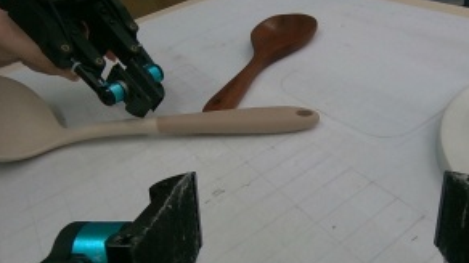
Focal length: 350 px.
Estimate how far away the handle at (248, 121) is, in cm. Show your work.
Physical size: about 13.2 cm
Edge pixels: (158, 127), (318, 117)
Apparent size = sqrt((318 - 158)^2 + (127 - 117)^2) = 160 px
Depth = focal length * physical size / apparent size = 350 * 13.2 / 160 = 28.9 cm
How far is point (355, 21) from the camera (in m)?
0.417
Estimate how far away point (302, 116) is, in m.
0.271
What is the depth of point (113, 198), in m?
0.251
